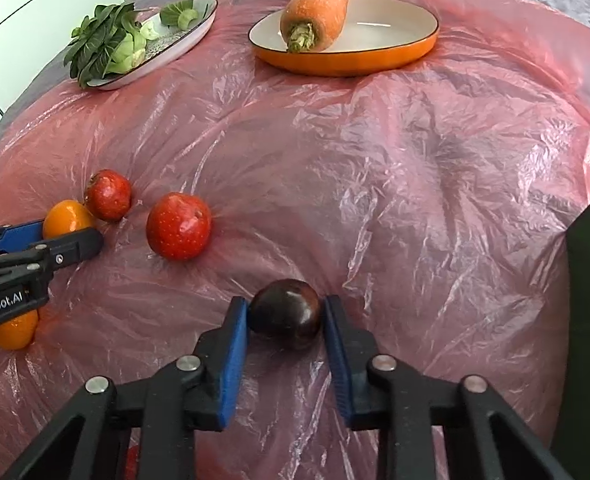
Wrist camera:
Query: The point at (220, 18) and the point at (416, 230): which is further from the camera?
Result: the point at (220, 18)
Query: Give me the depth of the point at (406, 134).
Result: 148mm
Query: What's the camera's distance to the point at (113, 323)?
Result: 131mm
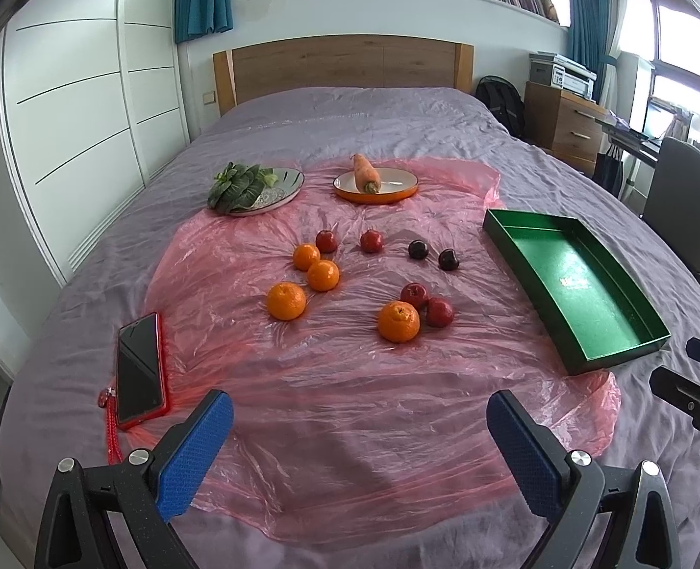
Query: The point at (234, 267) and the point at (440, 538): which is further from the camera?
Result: the point at (234, 267)
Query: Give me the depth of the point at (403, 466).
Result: 205mm
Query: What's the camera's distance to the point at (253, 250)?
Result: 420mm
